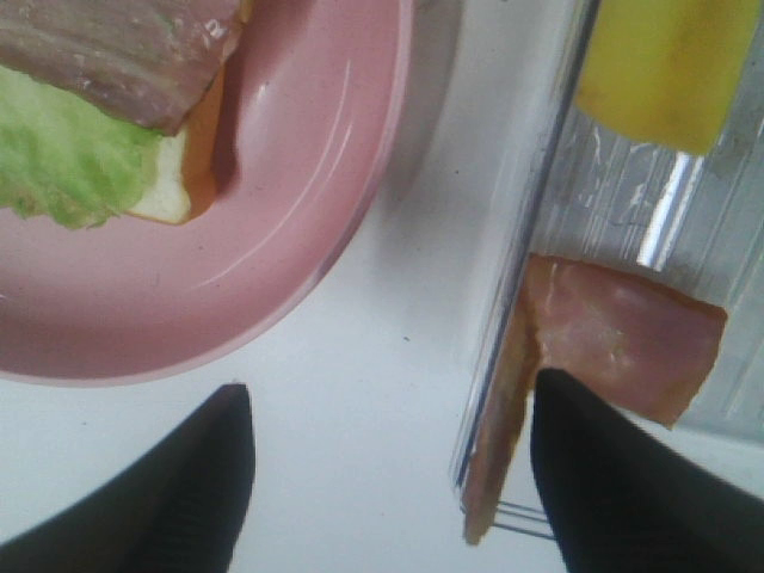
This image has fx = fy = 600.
> Depth to the plate at 125,301, please. (in centimeters)
18.4
> What side-to-side motion aligns the claw with the plate at 125,301 (centimeters)?
7.7 left
